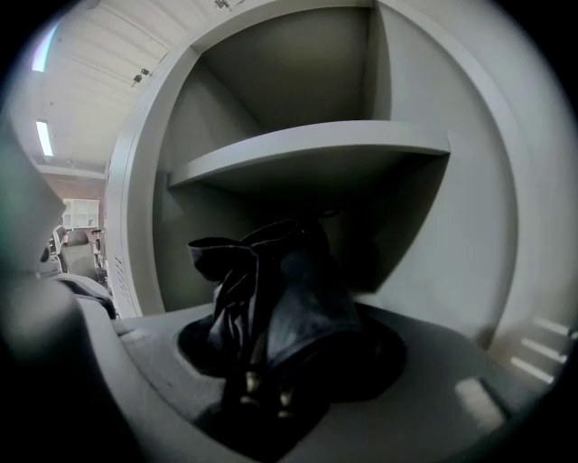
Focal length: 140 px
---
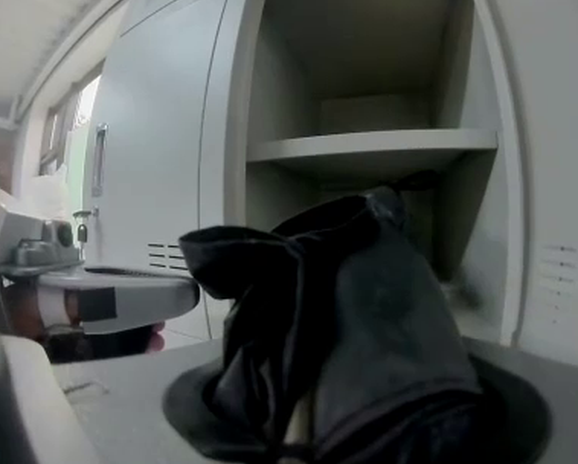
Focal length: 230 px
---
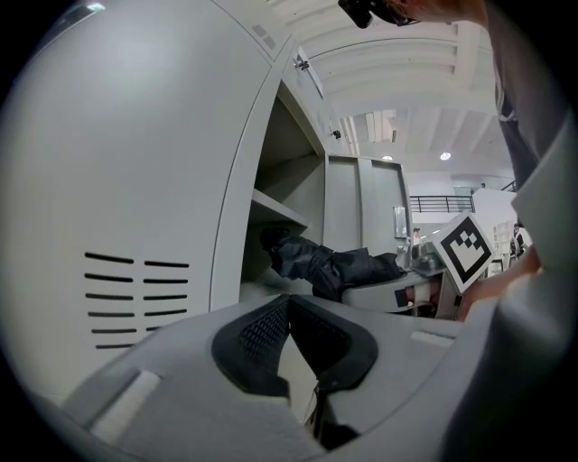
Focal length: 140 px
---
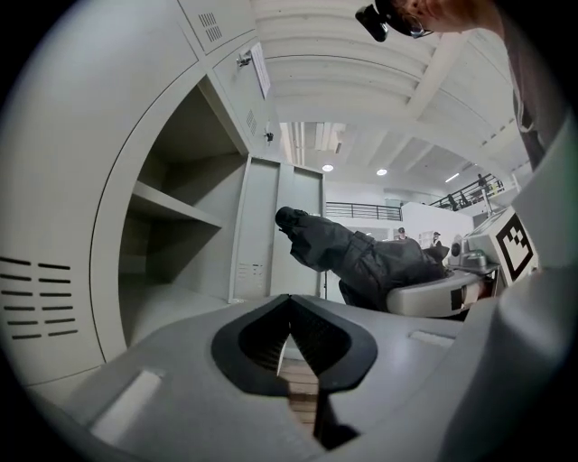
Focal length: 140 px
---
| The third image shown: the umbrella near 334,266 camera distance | 17 cm. |
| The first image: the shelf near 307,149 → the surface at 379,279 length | 26 cm. |
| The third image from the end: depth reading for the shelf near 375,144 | 21 cm. |
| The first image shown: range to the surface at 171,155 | 13 cm. |
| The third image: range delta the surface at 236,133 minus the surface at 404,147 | -321 cm. |
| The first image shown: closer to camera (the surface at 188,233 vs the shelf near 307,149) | The shelf near 307,149. |
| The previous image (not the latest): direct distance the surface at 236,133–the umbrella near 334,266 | 19 cm. |
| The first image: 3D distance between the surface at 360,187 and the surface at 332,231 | 22 cm. |
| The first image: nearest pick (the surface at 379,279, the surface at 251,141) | The surface at 251,141. |
